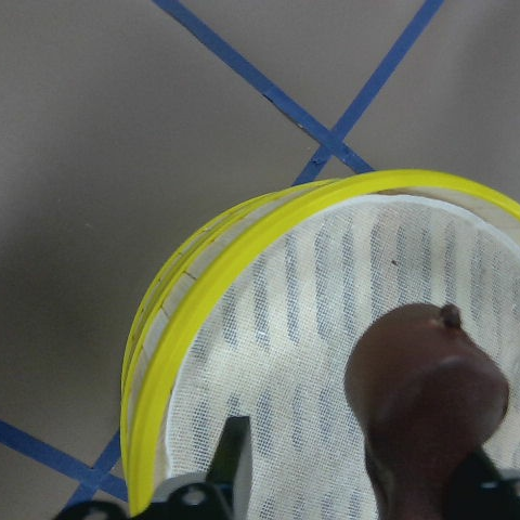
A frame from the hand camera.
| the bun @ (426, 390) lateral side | right |
